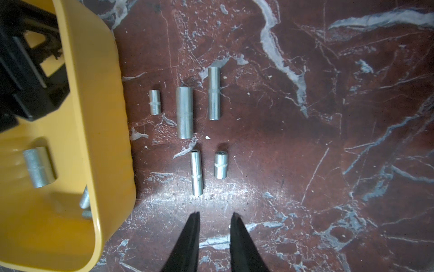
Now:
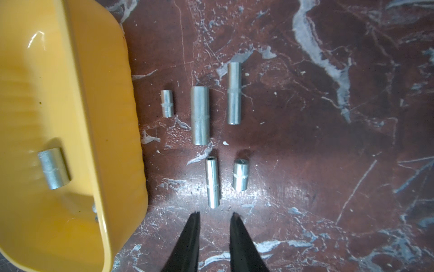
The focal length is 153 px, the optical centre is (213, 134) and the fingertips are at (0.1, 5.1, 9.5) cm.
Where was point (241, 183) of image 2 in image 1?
[221, 171]
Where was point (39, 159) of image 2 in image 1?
[25, 157]
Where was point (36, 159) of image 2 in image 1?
[21, 157]
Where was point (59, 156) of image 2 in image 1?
[45, 155]
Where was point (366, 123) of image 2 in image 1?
[319, 118]
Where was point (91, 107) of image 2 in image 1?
[85, 103]
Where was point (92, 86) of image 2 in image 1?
[87, 85]
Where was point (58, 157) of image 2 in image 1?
[44, 156]
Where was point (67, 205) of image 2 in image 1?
[51, 204]
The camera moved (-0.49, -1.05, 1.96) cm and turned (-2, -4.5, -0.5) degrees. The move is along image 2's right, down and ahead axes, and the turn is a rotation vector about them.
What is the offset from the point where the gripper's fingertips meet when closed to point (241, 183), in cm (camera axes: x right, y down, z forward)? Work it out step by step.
In image 1: (221, 171)
Lens distortion: small
Corrected for the turn = (221, 171) rotated by (2, 4.5, 0.5) degrees = (233, 166)
Shift in y = 166 - 183 = -17 px
Pixels from centre = 166 - 134 = 32 px
Depth = (focal length * move down - pixels from centre * move ahead) / shift = (153 * (-1.05) - 32 * 1.96) / (-17) = (-160.65 - 62.72) / (-17) = -223.37 / (-17) = 13.1 cm
Right of the camera ~ 2.4 cm
Down from the camera ~ 4.0 cm
Offset = (right, down, depth) - fingertips = (2.4, 4.0, 13.1) - (0.1, 5.1, 9.5) = (2.3, -1.1, 3.6) cm
Between the fingers? no
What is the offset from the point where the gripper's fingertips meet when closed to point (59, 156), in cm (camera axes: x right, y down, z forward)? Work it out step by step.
In image 1: (45, 155)
Lens distortion: small
Corrected for the turn = (45, 155) rotated by (2, 4.5, 0.5) degrees = (70, 147)
Shift in x = 70 - 59 = 11 px
Pixels from centre = 70 - 213 = -143 px
Depth = (focal length * move right - pixels from centre * move ahead) / shift = (153 * (-0.49) - (-143) * 1.96) / 11 = (-74.97 - (-280.28)) / 11 = 205.31 / 11 = 18.7 cm
Right of the camera = (x - centre x) * depth / focal length = (59 - 213) * 18.7 / 153 = -18.8 cm
Down from the camera = (y - centre y) * depth / focal length = (156 - 134) * 18.7 / 153 = 2.7 cm
Offset = (right, down, depth) - fingertips = (-18.8, 2.7, 18.7) - (0.1, 5.1, 9.5) = (-18.9, -2.4, 9.2) cm
Between the fingers? no
